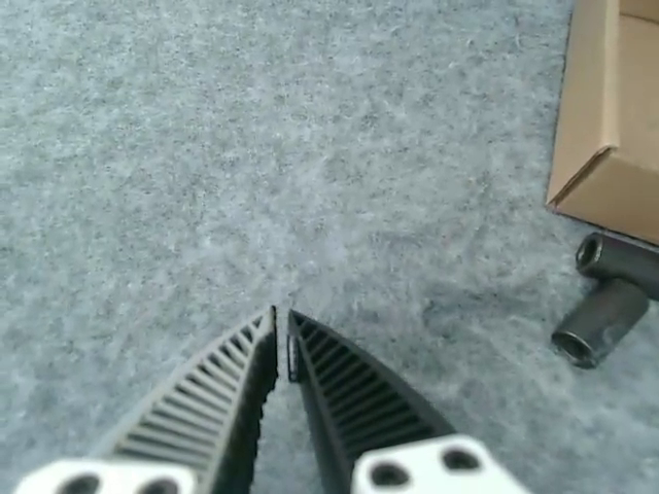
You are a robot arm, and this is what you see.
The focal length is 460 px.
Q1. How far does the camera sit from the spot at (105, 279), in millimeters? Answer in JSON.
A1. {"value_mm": 188}

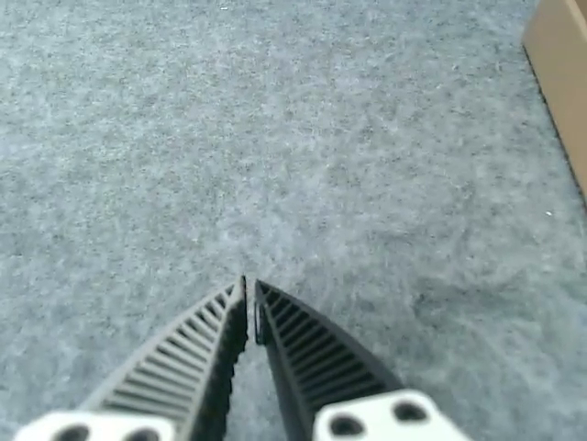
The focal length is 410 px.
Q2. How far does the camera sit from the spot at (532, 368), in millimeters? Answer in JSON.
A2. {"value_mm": 153}

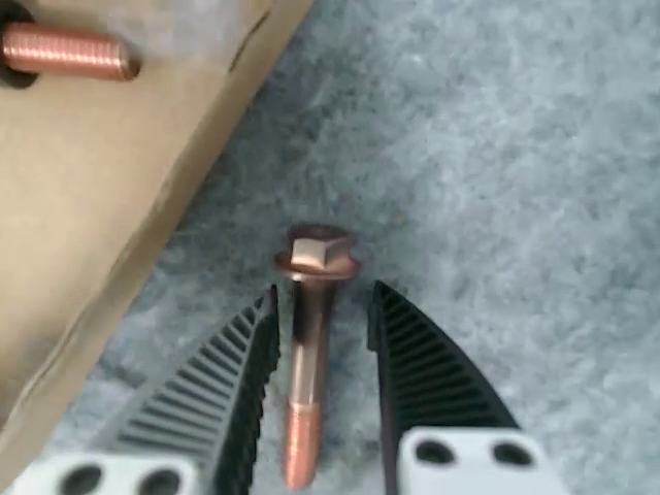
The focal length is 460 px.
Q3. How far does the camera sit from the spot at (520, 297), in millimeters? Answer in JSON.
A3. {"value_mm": 136}

